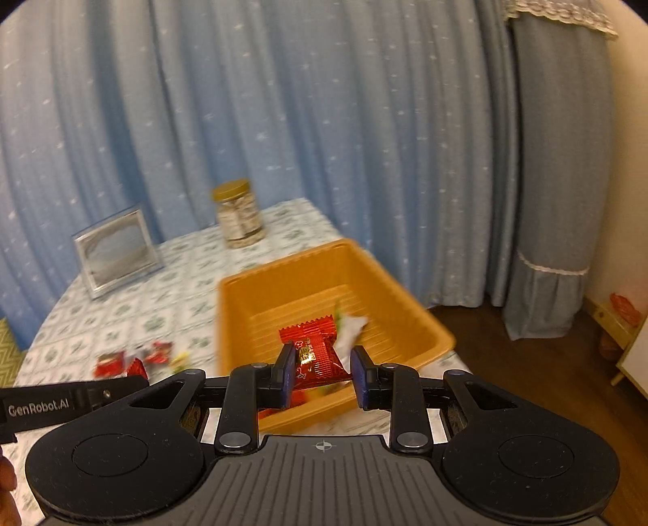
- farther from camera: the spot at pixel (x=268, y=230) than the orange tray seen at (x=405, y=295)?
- yes
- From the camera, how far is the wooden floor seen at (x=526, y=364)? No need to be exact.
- approximately 108 cm
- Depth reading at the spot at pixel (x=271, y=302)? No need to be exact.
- approximately 46 cm
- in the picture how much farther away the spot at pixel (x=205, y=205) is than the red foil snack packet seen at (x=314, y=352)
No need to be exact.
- approximately 73 cm
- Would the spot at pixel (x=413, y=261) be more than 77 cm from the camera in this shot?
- yes
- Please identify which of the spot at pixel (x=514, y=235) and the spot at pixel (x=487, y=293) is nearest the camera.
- the spot at pixel (x=514, y=235)
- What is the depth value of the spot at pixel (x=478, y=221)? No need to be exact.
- approximately 117 cm
